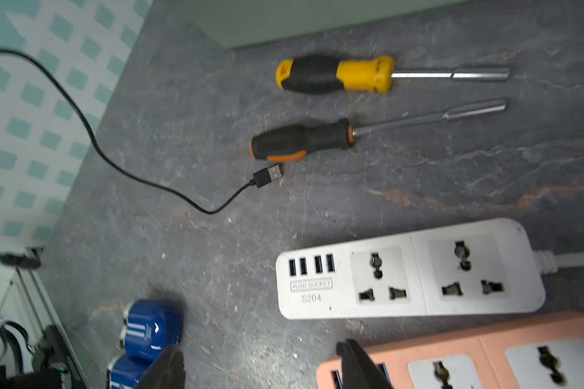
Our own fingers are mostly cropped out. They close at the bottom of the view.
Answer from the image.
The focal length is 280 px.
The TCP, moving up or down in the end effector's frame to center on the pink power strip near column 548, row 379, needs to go 4.5 cm down.
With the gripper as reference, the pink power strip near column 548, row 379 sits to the right.
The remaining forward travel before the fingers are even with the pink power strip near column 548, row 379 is 2.8 cm.
